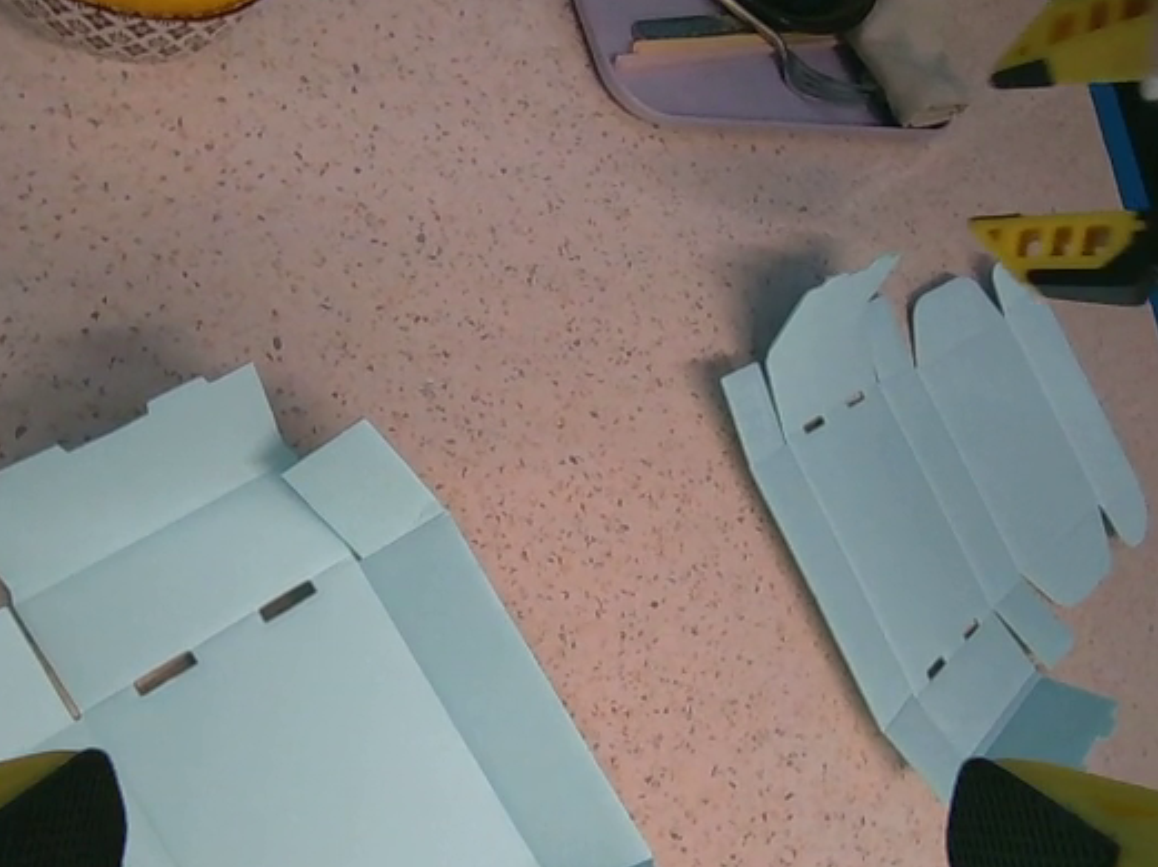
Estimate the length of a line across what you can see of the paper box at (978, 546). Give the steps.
Actual size ≈ 29.9 cm
Edges: (846, 277), (1083, 757)
Size in pixels = √((1083 - 846)² + (757 - 277)²) = 535 px
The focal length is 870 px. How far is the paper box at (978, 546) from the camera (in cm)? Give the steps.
Depth = focal length · actual size / size in pixels = 870 · 29.9 / 535 = 48.6 cm
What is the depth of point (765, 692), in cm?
40.7
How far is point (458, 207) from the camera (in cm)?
39.3
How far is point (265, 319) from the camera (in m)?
0.336
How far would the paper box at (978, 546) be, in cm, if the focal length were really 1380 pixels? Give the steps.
Depth = focal length · actual size / size in pixels = 1380 · 29.9 / 535 = 77.1 cm
